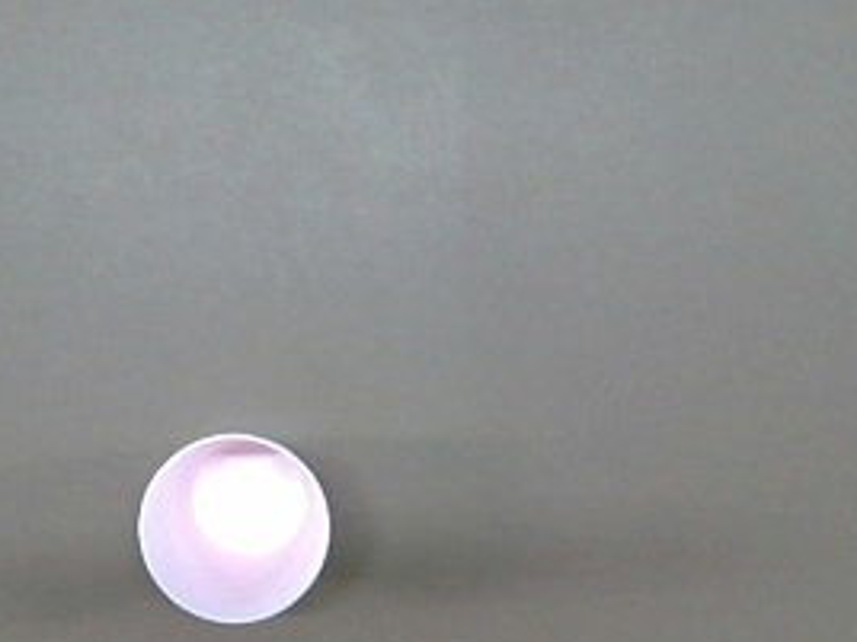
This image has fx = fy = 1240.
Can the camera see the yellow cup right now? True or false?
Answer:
false
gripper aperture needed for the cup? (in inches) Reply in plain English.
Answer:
roughly 3.1 inches
